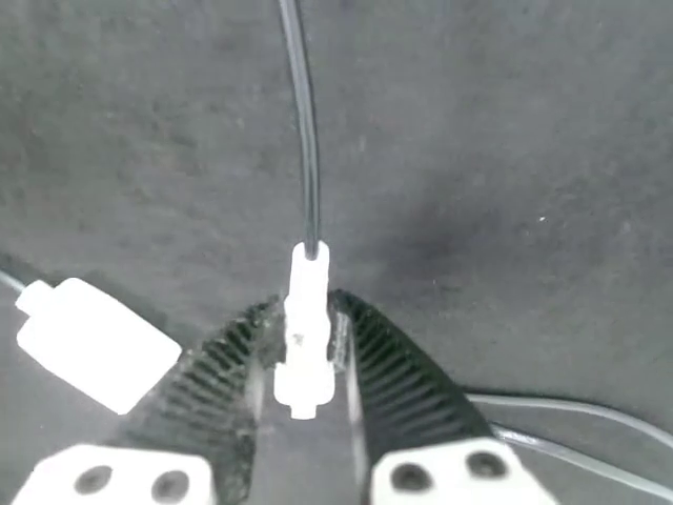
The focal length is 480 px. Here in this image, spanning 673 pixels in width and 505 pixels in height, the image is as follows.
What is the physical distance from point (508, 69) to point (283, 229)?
79mm

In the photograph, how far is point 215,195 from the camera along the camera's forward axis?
0.149 m

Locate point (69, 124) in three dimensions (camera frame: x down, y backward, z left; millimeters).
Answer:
(-36, -141, 76)

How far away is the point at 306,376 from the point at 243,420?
0.122ft

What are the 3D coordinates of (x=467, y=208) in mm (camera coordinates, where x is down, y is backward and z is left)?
(-11, -146, -42)

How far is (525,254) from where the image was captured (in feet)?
0.501

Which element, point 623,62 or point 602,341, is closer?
point 623,62

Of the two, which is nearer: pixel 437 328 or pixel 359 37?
pixel 359 37

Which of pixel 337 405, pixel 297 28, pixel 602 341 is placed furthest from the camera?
pixel 337 405

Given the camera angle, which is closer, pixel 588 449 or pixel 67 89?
pixel 67 89

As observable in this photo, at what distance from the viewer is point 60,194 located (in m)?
0.153

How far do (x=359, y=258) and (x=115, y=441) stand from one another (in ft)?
0.309

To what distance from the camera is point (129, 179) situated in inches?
5.85

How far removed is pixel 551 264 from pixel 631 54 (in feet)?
0.211

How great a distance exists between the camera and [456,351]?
0.177 metres

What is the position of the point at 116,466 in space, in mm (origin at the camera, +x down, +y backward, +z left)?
(35, -75, 34)

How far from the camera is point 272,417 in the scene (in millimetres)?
203

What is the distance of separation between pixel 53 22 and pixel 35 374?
143mm

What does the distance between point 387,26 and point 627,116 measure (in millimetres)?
69

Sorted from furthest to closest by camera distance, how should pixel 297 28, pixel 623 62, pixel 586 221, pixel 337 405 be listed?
1. pixel 337 405
2. pixel 586 221
3. pixel 623 62
4. pixel 297 28

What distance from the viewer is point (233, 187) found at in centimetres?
14.8

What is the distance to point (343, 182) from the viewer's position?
144 mm

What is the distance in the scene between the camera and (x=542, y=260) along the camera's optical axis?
154mm
